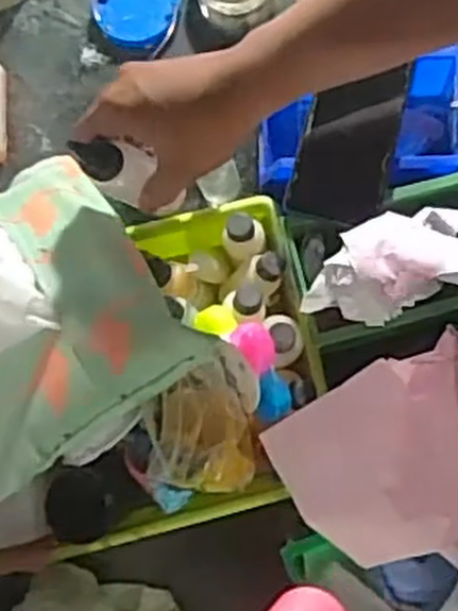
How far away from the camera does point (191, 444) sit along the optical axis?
2.007 ft

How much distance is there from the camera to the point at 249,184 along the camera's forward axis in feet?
2.390

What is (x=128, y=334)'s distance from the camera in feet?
1.857

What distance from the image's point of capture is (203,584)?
753 millimetres

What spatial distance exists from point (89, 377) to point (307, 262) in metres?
0.198

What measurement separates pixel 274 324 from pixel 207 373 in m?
0.060

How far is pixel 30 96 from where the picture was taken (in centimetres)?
76.9

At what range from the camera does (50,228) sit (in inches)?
24.24

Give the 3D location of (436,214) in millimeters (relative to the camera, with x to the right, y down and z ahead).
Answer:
(155, -68, 622)

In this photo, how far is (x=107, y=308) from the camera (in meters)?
0.578

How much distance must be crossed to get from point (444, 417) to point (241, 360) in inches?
7.16

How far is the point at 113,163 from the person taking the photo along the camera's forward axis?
1.871 feet

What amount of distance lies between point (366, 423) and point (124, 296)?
0.187 metres

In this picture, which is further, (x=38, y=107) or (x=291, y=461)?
(x=38, y=107)

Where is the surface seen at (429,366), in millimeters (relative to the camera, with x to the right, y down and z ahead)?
(114, 34, 486)

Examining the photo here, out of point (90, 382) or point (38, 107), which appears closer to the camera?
point (90, 382)

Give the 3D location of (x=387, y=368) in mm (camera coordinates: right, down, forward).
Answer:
(92, 36, 500)

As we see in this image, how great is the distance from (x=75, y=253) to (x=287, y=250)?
0.521ft

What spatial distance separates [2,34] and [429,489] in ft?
1.805

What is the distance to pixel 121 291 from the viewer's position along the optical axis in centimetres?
59.7
